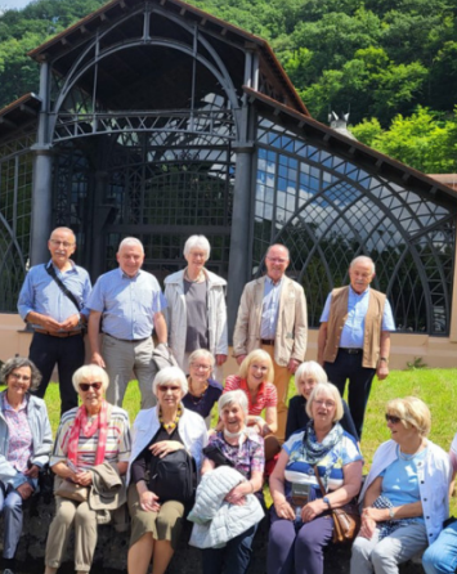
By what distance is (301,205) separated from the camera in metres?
16.0

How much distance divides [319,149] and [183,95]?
5578 millimetres

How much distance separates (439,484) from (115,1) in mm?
14258

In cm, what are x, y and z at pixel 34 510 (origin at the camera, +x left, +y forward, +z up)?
(140, 519, -161)

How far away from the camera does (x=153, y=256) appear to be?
19.2 m

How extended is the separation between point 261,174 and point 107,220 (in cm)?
515

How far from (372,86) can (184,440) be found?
54.1m

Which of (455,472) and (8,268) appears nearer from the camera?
(455,472)

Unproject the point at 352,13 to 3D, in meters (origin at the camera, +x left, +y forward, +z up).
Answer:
(-10.35, 60.87, 22.94)

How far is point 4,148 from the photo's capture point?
18063 mm

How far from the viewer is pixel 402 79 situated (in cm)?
5404

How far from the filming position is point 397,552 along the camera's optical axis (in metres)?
4.25

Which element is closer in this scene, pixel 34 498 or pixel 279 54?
pixel 34 498

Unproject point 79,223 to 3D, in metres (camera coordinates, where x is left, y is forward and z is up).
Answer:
(3.91, 18.86, 1.67)

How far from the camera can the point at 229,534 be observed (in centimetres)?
445

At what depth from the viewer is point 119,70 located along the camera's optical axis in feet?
60.9

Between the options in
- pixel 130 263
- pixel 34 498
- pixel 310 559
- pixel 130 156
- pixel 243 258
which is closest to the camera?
pixel 310 559

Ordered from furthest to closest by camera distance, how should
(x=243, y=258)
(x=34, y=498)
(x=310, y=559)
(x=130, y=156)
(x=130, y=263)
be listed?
(x=130, y=156) > (x=243, y=258) > (x=130, y=263) > (x=34, y=498) > (x=310, y=559)

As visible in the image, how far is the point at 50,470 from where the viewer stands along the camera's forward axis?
17.1ft

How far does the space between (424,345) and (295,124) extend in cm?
552

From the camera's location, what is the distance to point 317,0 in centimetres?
5924

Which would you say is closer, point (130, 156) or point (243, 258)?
point (243, 258)

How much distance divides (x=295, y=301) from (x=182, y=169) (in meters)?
13.2
